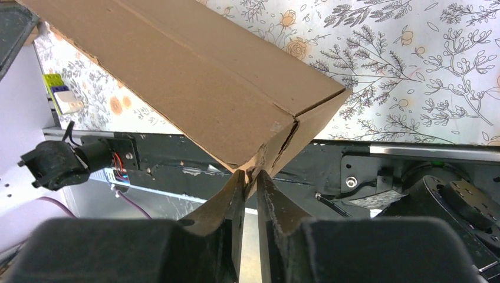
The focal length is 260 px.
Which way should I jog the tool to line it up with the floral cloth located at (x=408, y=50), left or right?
right
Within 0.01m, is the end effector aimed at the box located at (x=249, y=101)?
no
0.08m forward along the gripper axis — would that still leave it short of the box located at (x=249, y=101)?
no
